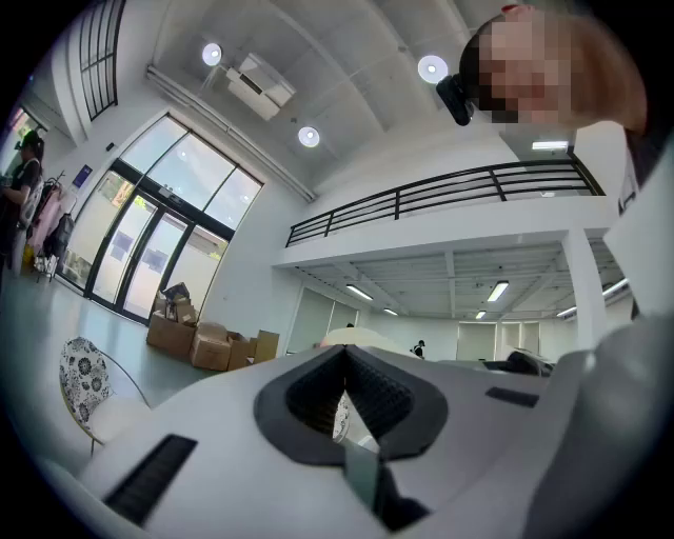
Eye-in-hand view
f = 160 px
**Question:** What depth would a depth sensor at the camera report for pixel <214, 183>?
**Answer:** 3.06 meters.

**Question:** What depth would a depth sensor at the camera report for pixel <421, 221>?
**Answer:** 1.89 meters.

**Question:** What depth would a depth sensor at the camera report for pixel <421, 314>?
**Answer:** 5.95 meters.

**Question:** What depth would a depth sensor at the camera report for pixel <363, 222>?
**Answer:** 2.87 meters.

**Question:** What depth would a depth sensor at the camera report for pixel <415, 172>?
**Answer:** 2.62 meters.

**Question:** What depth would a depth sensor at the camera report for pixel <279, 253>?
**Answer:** 3.99 meters.

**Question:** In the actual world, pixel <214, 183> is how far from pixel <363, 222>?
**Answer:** 3.75 meters.

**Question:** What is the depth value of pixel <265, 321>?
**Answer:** 3.78 meters.

